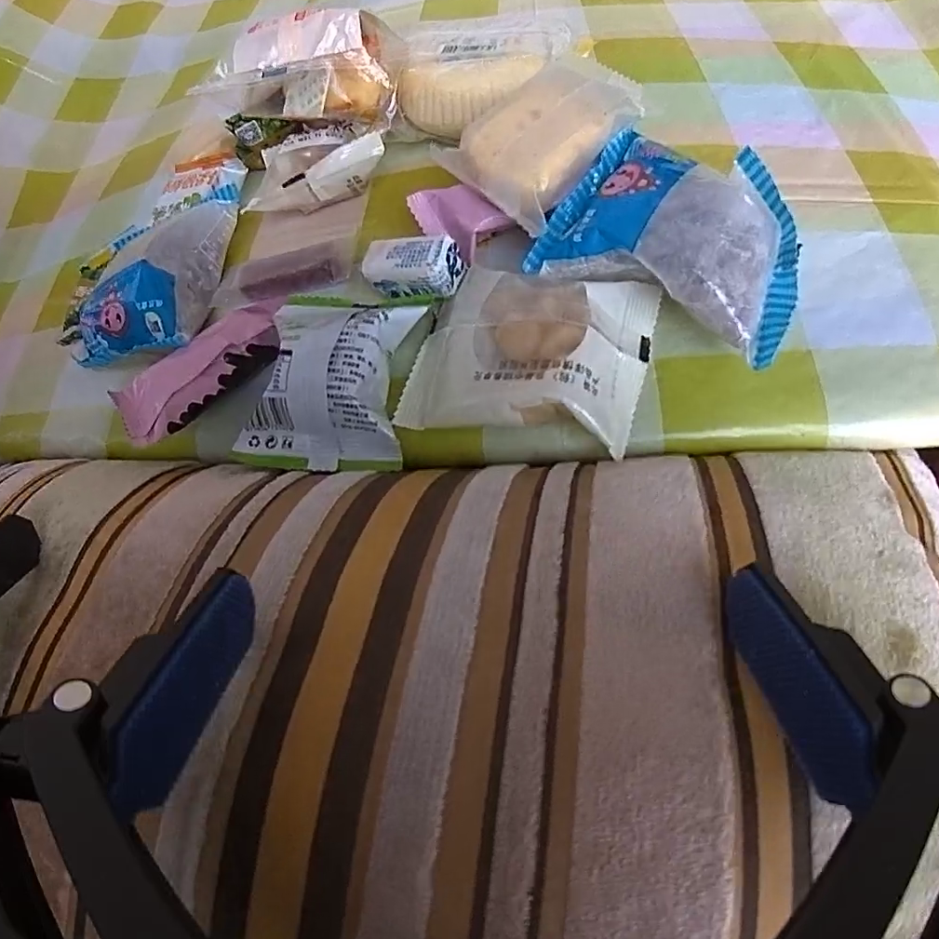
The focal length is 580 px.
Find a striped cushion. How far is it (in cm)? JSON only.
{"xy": [491, 763], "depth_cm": 9.0}
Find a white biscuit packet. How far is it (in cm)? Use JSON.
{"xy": [517, 352], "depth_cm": 17.4}
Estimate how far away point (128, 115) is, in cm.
36.3
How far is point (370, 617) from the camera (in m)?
0.118
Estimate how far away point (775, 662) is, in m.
0.084
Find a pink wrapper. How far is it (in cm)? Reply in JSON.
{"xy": [166, 394], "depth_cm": 17.5}
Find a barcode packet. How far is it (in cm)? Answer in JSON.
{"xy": [320, 415], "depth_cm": 17.3}
